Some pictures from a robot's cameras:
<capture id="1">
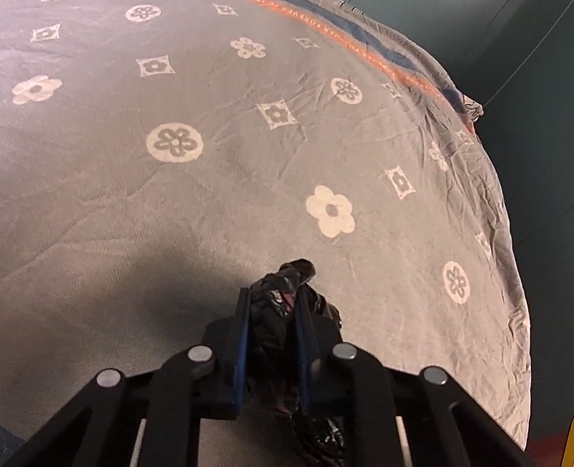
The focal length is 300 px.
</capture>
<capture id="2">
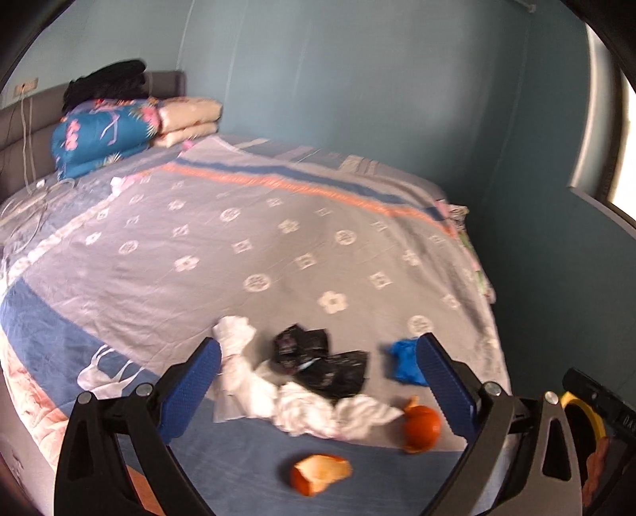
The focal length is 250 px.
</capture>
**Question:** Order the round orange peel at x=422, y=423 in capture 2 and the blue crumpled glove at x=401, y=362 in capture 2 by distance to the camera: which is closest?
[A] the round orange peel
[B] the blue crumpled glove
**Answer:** A

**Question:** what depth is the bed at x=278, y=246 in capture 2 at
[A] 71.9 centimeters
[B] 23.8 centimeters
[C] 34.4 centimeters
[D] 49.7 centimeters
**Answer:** D

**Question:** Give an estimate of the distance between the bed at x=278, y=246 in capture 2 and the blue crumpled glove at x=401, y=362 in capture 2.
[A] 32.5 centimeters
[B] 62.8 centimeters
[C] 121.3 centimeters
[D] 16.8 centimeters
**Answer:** A

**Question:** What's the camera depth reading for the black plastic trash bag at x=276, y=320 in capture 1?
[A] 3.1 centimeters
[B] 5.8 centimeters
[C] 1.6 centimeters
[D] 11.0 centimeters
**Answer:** D

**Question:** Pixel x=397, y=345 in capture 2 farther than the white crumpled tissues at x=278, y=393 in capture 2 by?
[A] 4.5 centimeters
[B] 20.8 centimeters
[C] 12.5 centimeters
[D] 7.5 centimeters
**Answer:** D

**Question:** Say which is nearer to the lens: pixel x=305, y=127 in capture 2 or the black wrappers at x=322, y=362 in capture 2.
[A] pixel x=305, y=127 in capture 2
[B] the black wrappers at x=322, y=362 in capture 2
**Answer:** B

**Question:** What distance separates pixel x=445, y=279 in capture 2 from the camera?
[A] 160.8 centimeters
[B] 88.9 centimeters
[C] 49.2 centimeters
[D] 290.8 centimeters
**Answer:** C

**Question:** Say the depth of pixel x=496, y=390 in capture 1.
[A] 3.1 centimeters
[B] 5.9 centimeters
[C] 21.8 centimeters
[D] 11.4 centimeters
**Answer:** C

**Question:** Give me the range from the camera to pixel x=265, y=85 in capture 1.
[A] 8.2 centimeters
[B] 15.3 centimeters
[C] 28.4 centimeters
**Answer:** C

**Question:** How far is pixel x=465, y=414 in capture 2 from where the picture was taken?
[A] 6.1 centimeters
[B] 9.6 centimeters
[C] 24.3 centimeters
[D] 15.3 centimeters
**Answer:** A

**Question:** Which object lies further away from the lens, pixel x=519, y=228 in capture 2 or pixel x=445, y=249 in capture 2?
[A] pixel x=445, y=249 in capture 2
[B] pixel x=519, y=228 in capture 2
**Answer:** B

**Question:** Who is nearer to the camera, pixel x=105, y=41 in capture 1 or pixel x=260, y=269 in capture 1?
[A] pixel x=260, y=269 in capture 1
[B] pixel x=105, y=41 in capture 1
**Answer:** A

